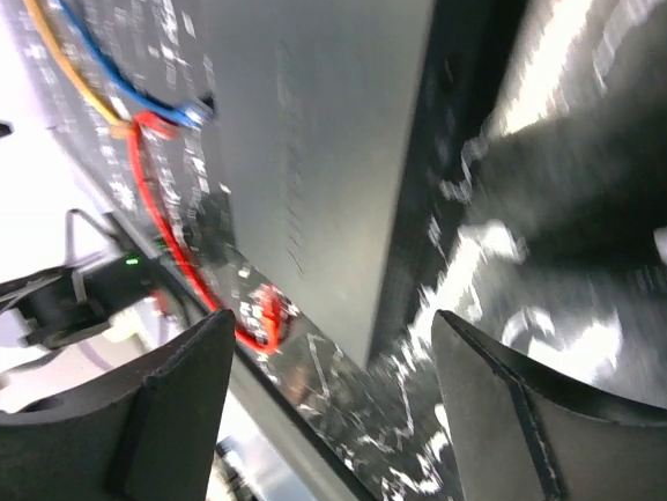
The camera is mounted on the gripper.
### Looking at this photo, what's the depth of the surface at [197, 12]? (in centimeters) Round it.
21 centimeters

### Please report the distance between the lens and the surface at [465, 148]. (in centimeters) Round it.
14 centimeters

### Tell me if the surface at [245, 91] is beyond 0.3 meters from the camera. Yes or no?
no

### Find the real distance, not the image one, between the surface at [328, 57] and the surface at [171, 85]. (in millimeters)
184 millimeters

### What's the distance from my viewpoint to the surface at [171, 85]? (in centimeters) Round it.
28 centimeters

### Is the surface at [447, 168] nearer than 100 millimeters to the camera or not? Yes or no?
no

